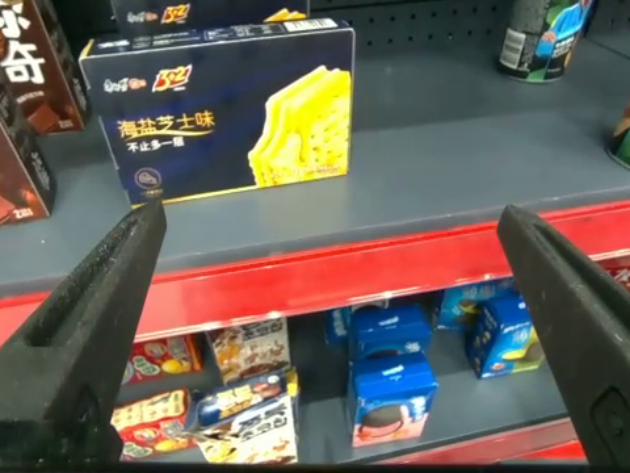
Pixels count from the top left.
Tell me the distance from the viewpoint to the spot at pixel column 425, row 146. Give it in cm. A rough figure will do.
36
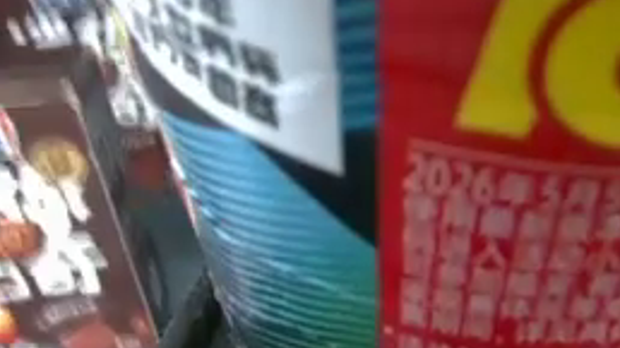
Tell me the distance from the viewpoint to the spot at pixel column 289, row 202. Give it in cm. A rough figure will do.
5
